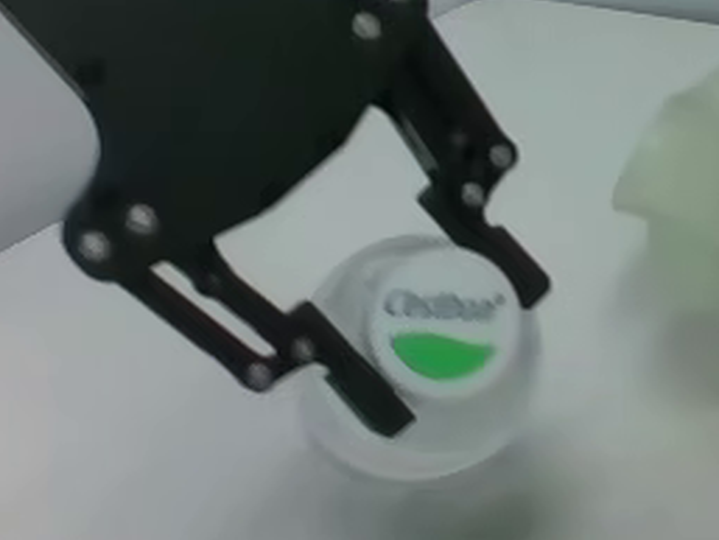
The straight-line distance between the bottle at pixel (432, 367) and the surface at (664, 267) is 4 in.
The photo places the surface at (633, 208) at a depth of 19 in.
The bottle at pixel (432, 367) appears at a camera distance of 15 in.
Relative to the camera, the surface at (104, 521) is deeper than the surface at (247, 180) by 9 in.
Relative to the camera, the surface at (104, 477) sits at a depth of 23 in.
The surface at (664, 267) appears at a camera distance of 18 in.
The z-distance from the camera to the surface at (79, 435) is 25 in.
